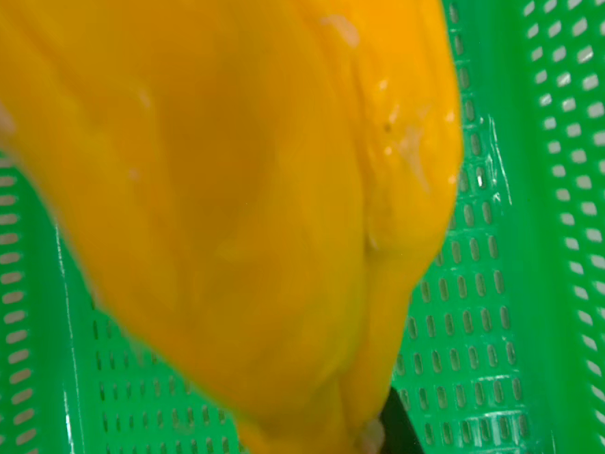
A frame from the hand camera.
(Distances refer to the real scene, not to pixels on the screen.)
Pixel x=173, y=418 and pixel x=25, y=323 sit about 72 mm from each other.
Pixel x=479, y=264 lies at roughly 167 mm from the camera.
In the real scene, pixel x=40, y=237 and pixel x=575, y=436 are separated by 222 mm, point to point.
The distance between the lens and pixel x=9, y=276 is 205 mm.
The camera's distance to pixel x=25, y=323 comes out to 211 mm.
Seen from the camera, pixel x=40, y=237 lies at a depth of 212 mm.
